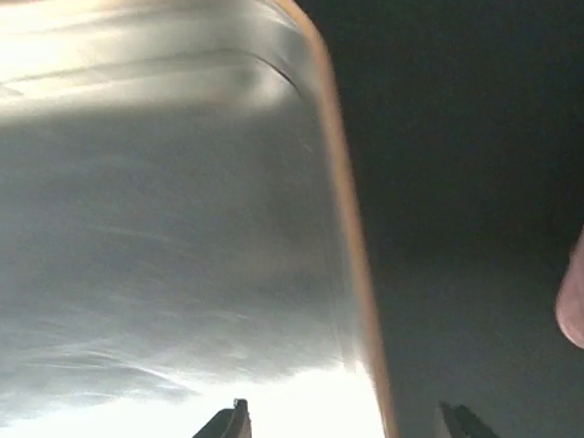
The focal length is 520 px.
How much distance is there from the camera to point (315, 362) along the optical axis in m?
0.16

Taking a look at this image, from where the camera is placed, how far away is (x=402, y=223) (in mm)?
166

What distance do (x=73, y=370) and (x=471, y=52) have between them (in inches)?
6.33

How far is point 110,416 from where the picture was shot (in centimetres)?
15.9

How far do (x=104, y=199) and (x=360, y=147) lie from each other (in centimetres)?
8.0

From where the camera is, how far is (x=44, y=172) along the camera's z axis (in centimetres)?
15.8

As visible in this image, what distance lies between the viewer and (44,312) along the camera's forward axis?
0.16 m

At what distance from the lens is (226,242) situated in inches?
6.35

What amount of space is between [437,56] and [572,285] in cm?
8.7

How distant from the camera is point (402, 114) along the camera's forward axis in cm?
16.7

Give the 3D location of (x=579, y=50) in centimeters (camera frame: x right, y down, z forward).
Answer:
(9.7, -5.7, 17.0)

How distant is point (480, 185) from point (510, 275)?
32 mm

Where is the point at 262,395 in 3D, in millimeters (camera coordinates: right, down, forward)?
(-9, 56, 162)

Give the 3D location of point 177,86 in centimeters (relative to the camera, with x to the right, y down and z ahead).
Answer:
(-3.4, -4.0, 16.1)

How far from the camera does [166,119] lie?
0.16 meters

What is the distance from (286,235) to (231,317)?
3.1cm

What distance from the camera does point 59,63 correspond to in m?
0.16

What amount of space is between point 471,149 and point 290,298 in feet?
0.25
